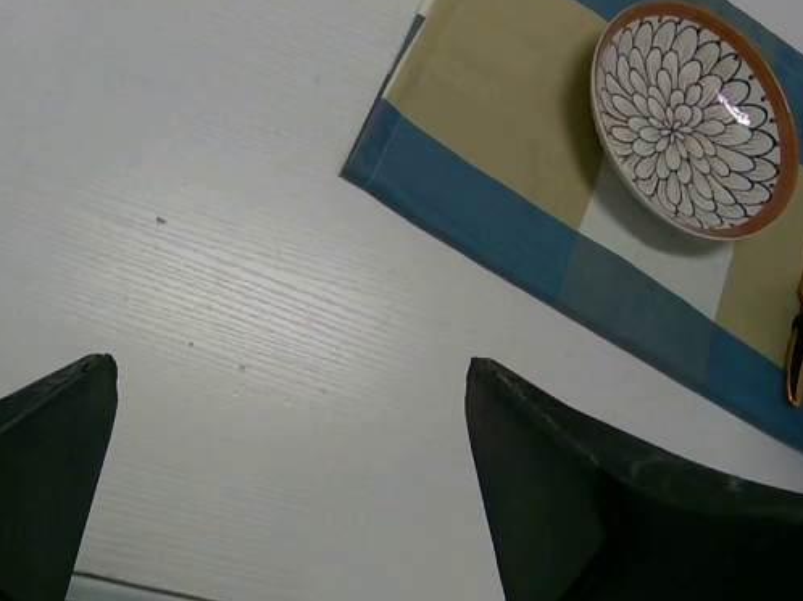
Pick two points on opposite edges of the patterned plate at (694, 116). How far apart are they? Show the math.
Physical size ≈ 20.7 cm
Edge pixels: (636, 5), (750, 234)
Size in the image = √((750 - 636)² + (234 - 5)²) = 256 px
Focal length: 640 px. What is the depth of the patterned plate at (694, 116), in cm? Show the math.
Depth = focal length × physical size / size in the image = 640 × 20.7 / 256 = 51.8 cm
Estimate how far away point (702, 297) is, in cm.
50.1
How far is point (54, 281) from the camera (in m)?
0.372
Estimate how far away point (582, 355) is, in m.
0.462
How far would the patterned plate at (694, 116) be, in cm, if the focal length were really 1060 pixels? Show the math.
Depth = focal length × physical size / size in the image = 1060 × 20.7 / 256 = 85.7 cm
